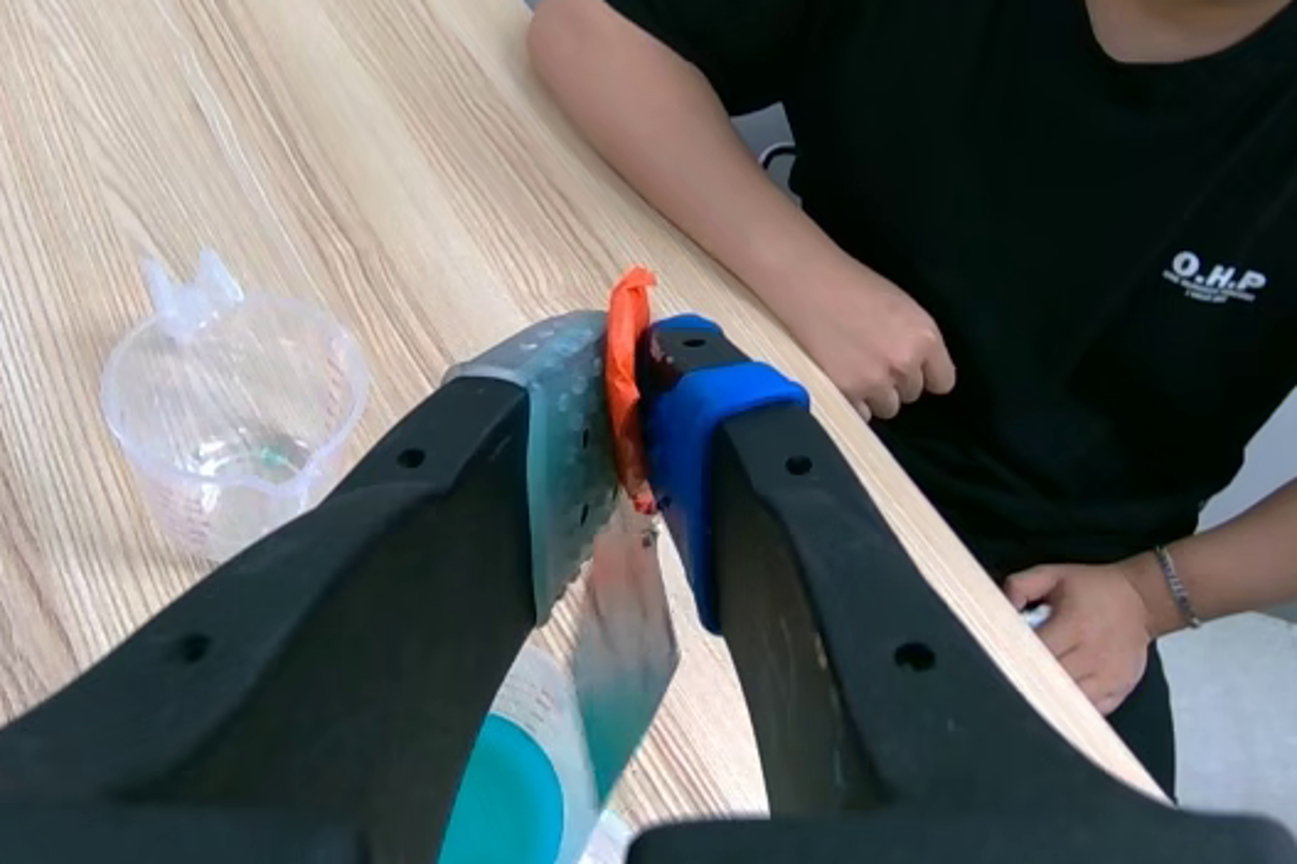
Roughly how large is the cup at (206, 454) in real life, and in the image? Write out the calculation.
Actual size ≈ 10.7 cm
Edge pixels: (172, 540), (270, 298)
Apparent size = √((270 − 172)² + (540 − 298)²) = 261 px
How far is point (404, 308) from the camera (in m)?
0.53
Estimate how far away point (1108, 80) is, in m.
0.54
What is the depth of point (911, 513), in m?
0.55
